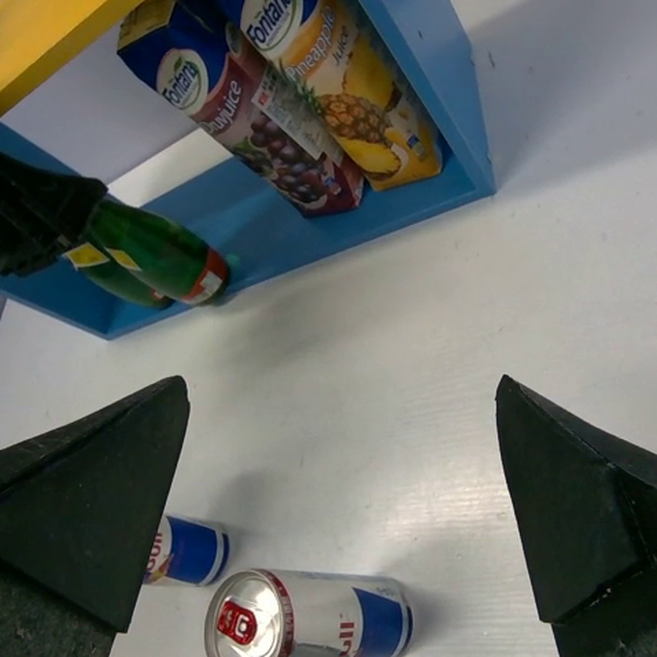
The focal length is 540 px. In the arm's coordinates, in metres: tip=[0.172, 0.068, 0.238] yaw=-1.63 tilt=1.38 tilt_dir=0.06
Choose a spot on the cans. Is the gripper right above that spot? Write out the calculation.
Cans: pixel (320, 620)
Spot straight below the gripper: (558, 505)
Error right in the image: about -0.099 m
Error up in the image: about -0.061 m
Image right, in the arm's axes = (cos(yaw), sin(yaw)) = (cos(-1.63), sin(-1.63)) = (-0.059, -0.998)
Image up, in the arm's axes = (-sin(yaw), cos(yaw)) = (0.998, -0.059)
Move = error right * image right + error up * image up = -0.099 * (-0.059, -0.998) + (-0.061) * (0.998, -0.059) = (-0.055, 0.102) m
Target = tip + move = (0.172, 0.068) + (-0.055, 0.102) = (0.117, 0.170) m
Length of the move = sqrt((-0.055)^2 + 0.102^2) = 0.116 m
Lined up (within 0.02 m)? 0.116 >= 0.02, so no
